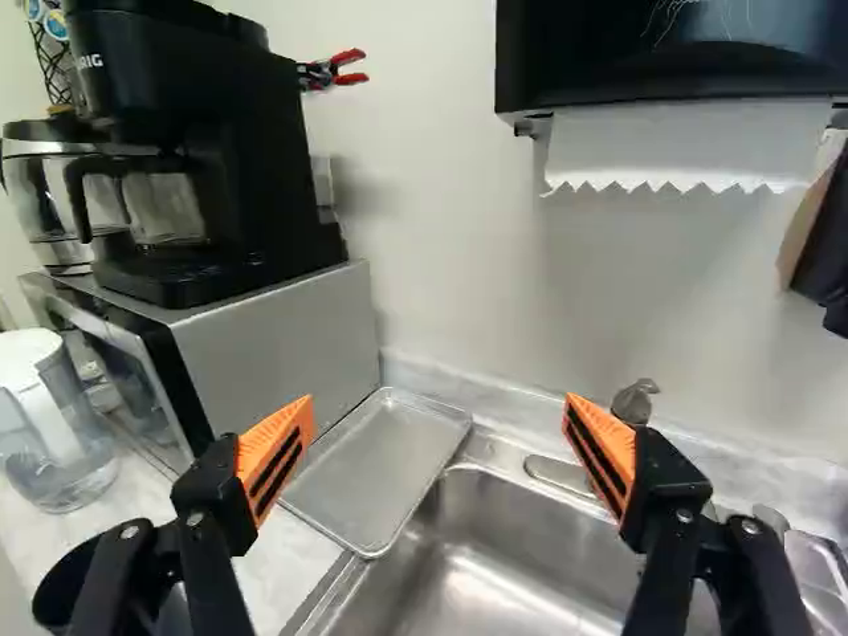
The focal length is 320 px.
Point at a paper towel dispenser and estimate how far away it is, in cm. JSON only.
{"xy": [663, 58], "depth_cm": 21.8}
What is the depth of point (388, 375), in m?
0.761
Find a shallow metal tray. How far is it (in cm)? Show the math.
Position in the image: (386, 464)
Edges: (324, 534), (420, 397)
Size in the image = sqrt((420 - 324)^2 + (534 - 397)^2) = 167 px
Actual size ≈ 32.1 cm
Distance = focal length * actual size / size in the image = 320 * 32.1 / 167 = 61.5 cm
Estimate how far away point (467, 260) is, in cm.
58.9
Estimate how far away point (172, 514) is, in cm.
48.5
